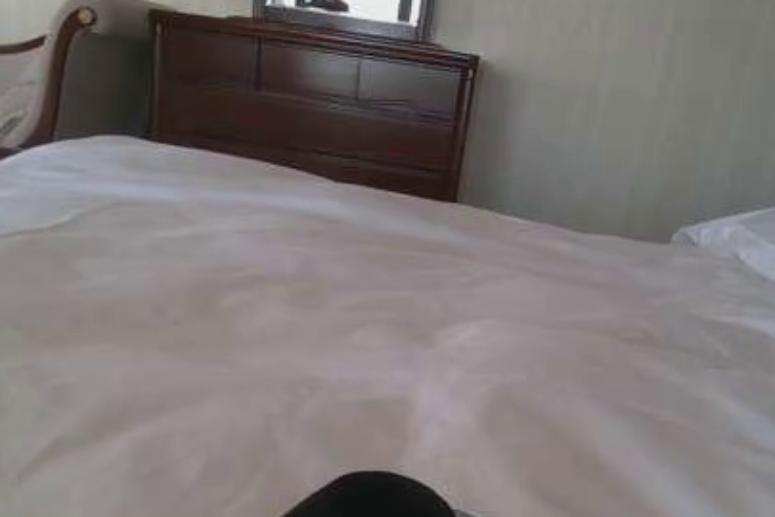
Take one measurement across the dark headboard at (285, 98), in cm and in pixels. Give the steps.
Actual span: about 112.3 cm
Edge pixels: (155, 78), (465, 126)
Apparent span = sqrt((465 - 155)^2 + (126 - 78)^2) = 314 px
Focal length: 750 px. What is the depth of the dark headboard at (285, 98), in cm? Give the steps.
Distance = focal length * actual span / apparent span = 750 * 112.3 / 314 = 268.2 cm
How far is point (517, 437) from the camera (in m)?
0.42
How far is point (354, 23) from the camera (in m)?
2.96
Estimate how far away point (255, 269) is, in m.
0.67
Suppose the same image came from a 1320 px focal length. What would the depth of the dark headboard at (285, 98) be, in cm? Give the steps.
Distance = focal length * actual span / apparent span = 1320 * 112.3 / 314 = 472.1 cm
